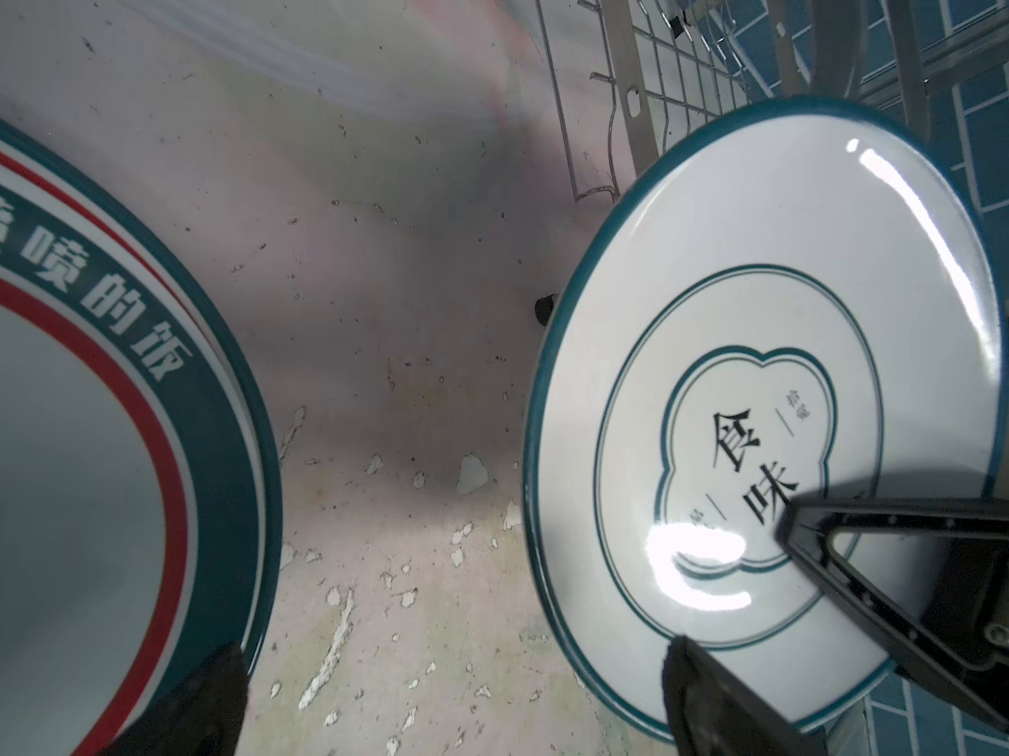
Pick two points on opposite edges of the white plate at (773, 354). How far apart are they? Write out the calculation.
True size ≈ 17.6 cm
Opposite edges: (603, 698), (914, 145)
Apparent size = √((914 − 603)² + (698 − 145)²) = 634 px
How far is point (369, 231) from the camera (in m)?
0.189
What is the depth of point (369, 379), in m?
0.182
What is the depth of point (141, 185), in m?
0.139
